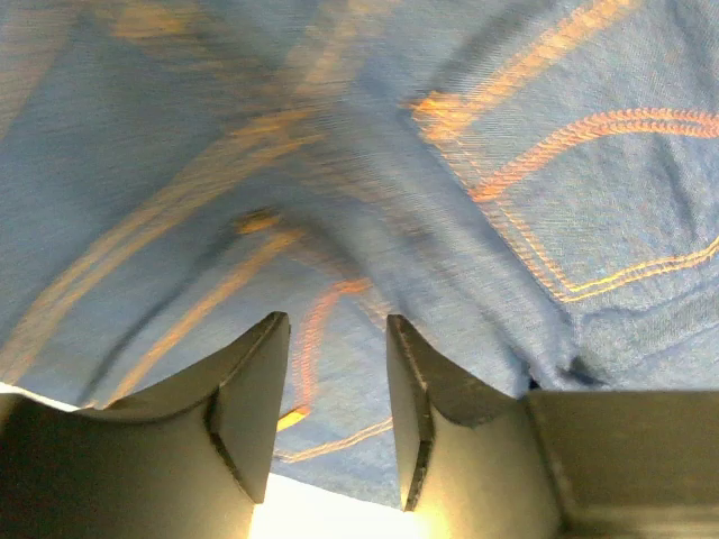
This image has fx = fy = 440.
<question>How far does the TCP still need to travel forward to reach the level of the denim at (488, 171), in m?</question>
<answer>Something like 0.044m.</answer>
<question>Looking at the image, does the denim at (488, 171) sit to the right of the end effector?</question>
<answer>yep</answer>
